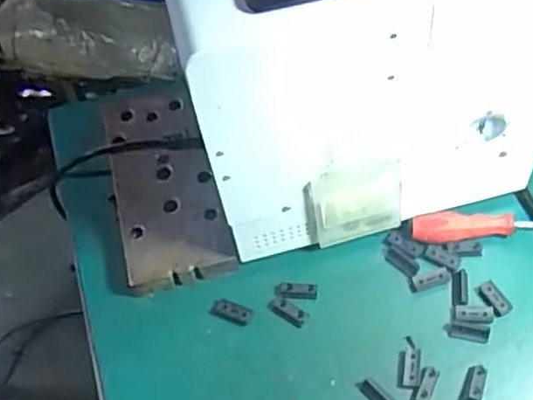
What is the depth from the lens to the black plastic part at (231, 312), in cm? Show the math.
Edge pixels: (212, 304), (251, 319)
Actual size across the view ≈ 4.0 cm
Apparent size = √((251 − 212)² + (319 − 304)²) = 42 px
Focal length ≈ 680 px
Depth = focal length × actual size / apparent size = 680 × 4.0 / 42 = 64.8 cm
